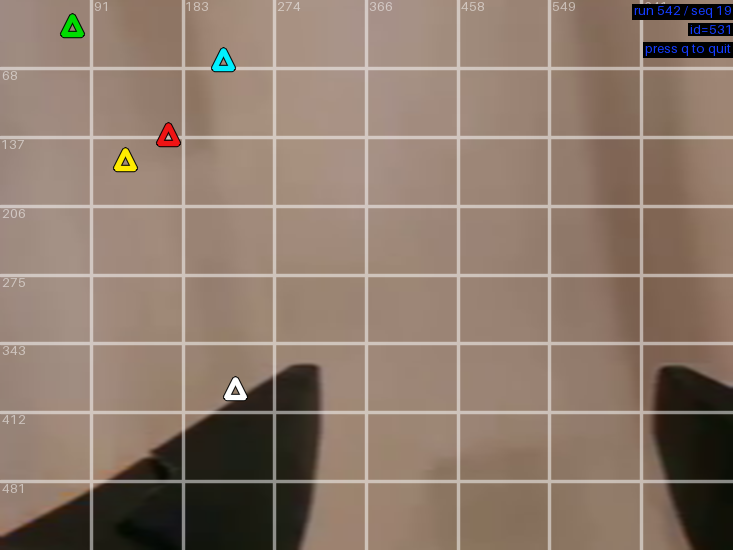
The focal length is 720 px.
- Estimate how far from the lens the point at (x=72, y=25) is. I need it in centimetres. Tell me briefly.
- Close to 22.3 centimeters.
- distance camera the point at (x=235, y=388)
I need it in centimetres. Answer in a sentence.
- The depth is 22.7 centimeters.
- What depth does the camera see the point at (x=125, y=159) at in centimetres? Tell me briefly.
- 22.4 centimeters from the camera.
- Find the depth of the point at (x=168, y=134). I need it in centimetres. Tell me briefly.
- Somewhere near 22.2 centimeters.
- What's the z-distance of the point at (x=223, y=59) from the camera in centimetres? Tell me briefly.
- Looks like 21.9 centimeters.
